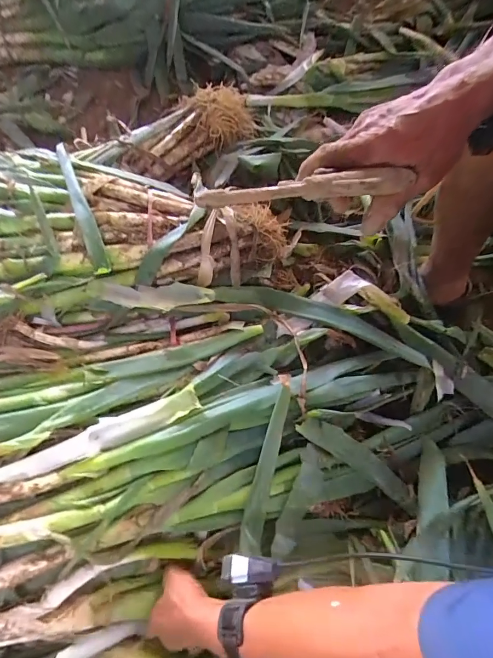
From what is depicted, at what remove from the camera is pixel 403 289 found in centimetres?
66.1

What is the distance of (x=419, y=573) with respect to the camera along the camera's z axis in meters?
0.48

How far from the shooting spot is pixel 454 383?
647 mm

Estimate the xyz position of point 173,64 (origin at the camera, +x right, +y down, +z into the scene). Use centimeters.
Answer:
(-21.5, -77.4, 104.2)

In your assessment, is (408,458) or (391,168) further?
(408,458)

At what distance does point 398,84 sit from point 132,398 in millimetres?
978

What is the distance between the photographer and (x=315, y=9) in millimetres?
994

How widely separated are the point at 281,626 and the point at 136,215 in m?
0.62

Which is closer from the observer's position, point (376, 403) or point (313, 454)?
point (313, 454)

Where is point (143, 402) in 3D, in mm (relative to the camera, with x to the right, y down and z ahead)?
(-165, 118, 568)

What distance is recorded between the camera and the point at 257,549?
51.2 centimetres

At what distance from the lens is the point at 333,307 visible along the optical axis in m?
0.63

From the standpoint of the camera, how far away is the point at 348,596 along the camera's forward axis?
32.3 centimetres

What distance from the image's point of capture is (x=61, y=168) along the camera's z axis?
69.5 cm

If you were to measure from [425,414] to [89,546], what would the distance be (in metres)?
0.57

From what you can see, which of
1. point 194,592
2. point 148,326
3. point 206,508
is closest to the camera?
point 194,592

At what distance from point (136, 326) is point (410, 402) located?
521mm

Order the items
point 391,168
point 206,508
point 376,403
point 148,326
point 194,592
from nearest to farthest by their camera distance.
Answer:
point 391,168 → point 194,592 → point 206,508 → point 376,403 → point 148,326

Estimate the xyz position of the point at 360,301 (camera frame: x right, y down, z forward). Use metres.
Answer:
(0.216, -0.053, 0.674)

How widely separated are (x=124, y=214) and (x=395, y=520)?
2.268 feet

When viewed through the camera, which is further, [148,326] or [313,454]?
[148,326]

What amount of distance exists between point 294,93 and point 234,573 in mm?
1053

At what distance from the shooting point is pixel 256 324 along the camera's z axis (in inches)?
25.17
